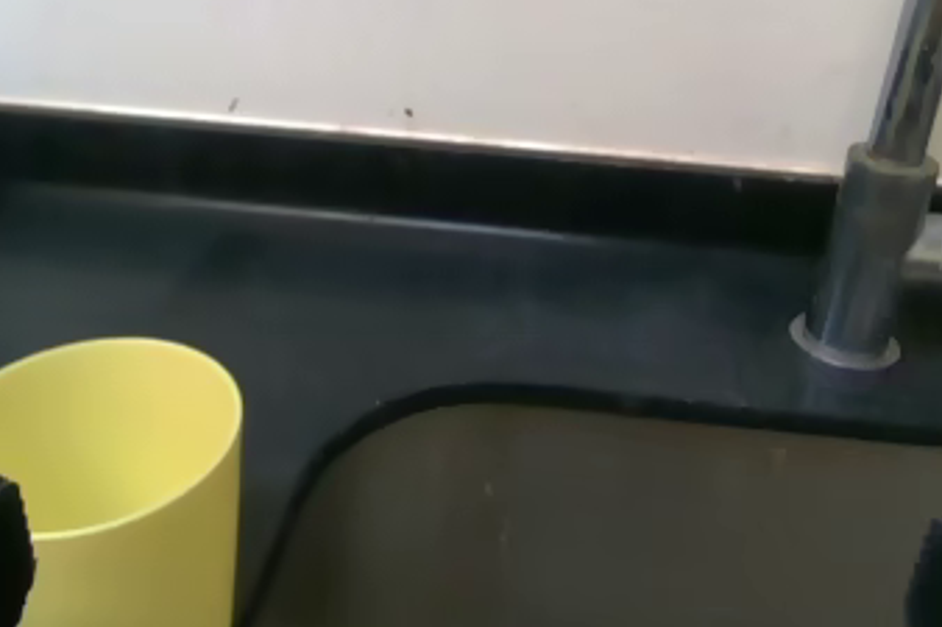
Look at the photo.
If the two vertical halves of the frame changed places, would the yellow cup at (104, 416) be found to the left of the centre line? no
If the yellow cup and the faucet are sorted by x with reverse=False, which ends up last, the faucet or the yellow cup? the faucet
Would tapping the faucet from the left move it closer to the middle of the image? no
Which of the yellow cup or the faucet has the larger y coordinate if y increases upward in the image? the faucet
